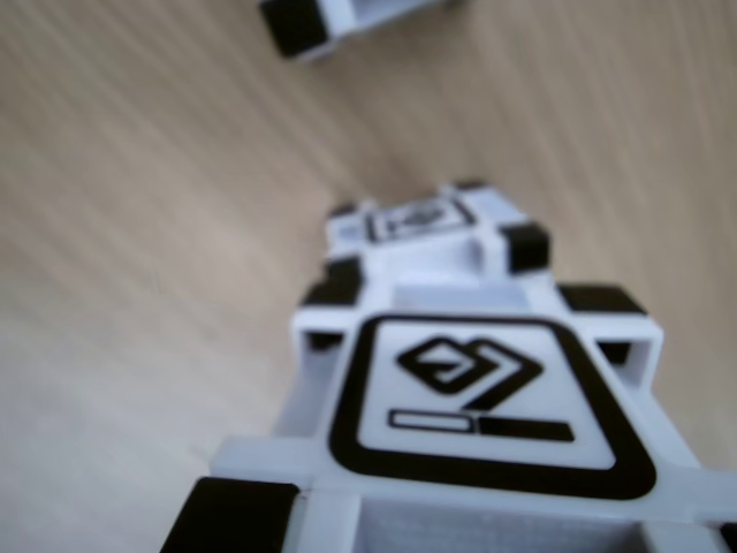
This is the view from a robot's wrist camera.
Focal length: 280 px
Query: Report the depth value at the spot at pixel <442, 68>.
Options: 0.188 m | 0.353 m | 0.662 m | 0.100 m
Result: 0.100 m
Query: The spot at pixel <534, 198> is how far from the camera?
Options: 0.127 m | 0.249 m
Result: 0.127 m
Query: How far is the spot at pixel <264, 289> from where the picture was taken?
Options: 0.198 m | 0.123 m | 0.077 m
Result: 0.123 m
Query: Is the spot at pixel <119, 32> further away from the camera than the spot at pixel <160, 239>?
Options: No | Yes
Result: No
Query: Given 0.2 m, is the spot at pixel <281, 195> nearer the camera than that?
Options: No | Yes
Result: Yes
